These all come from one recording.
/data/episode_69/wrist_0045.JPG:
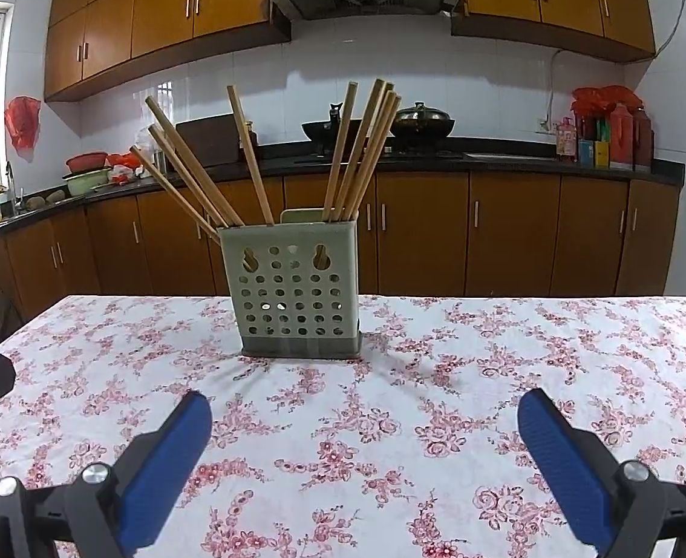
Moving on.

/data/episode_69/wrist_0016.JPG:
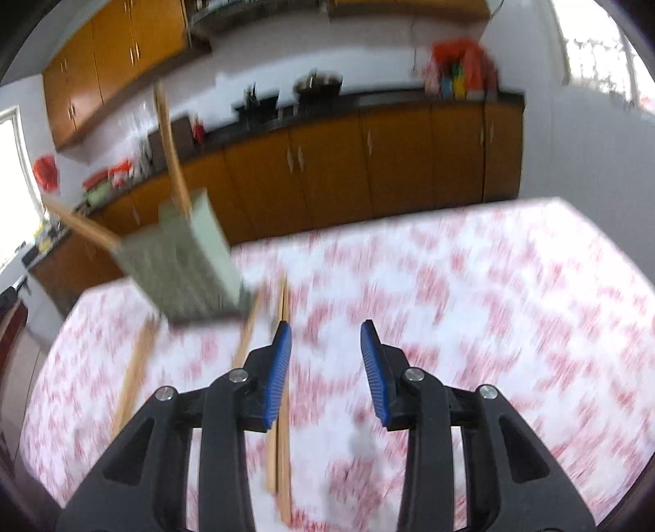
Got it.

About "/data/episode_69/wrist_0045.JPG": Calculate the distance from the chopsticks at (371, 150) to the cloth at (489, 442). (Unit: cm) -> 24.7 centimetres
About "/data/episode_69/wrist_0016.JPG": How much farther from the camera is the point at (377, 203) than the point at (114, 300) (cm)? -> 107.1 centimetres
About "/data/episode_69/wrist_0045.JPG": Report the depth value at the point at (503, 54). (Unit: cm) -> 165.4 centimetres
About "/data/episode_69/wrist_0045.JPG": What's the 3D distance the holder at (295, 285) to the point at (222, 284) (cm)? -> 141.8 centimetres
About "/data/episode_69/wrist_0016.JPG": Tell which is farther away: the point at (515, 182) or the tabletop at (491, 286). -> the point at (515, 182)
